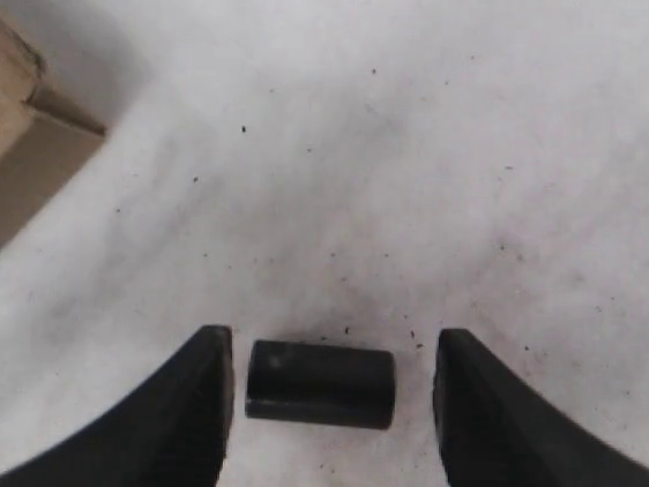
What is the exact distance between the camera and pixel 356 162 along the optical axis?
14.8cm

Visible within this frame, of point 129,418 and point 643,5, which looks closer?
point 129,418

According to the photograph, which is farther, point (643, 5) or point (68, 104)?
point (643, 5)

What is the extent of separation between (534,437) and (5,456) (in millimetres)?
131

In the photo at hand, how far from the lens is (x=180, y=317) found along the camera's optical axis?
0.486 feet

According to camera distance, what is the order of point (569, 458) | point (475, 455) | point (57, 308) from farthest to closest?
point (57, 308), point (475, 455), point (569, 458)

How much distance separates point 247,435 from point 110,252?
0.059 m

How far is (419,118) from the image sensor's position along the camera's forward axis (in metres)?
0.148

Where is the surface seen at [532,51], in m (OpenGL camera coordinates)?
(0.055, 0.051, -0.148)

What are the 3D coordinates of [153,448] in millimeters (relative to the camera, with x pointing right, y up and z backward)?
(-22, -26, -75)

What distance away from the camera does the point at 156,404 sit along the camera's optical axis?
0.086 meters

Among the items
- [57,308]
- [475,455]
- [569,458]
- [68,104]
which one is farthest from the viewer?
[57,308]

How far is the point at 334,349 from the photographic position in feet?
0.465

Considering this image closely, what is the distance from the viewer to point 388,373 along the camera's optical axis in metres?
0.138

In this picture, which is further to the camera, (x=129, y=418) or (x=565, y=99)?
(x=565, y=99)

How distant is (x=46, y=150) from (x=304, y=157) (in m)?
0.060

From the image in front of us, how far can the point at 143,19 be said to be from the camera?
5.74 inches

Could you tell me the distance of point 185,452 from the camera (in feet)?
0.288

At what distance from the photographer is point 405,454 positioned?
0.493 ft

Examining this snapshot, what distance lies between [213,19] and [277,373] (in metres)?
0.091

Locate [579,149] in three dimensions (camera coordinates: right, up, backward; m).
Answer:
(0.067, 0.025, -0.149)

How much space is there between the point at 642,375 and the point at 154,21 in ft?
0.512

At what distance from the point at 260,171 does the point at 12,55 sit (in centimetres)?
6.1
